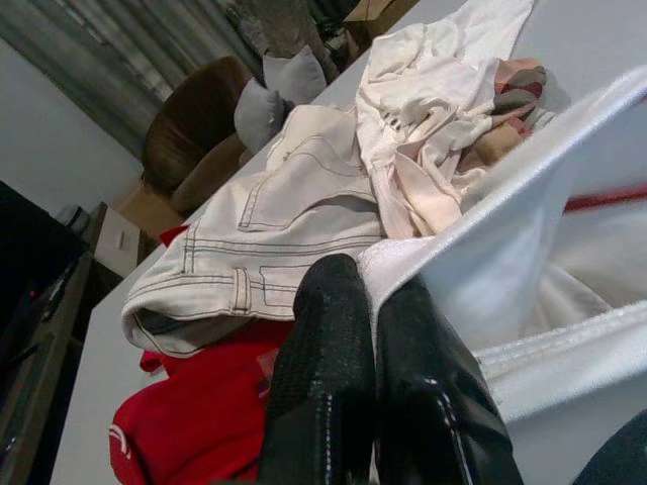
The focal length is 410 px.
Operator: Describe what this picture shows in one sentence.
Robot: A black gripper pinches the edge of a white fabric item above a pale surface with several pieces of clothing on it, with a brown chair and grey cushions in the background.
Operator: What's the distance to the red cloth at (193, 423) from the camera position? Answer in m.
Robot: ~0.310 metres.
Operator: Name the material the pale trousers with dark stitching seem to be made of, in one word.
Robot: Denim
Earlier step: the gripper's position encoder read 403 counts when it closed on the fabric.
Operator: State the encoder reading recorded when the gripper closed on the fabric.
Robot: The encoder read 403 counts.
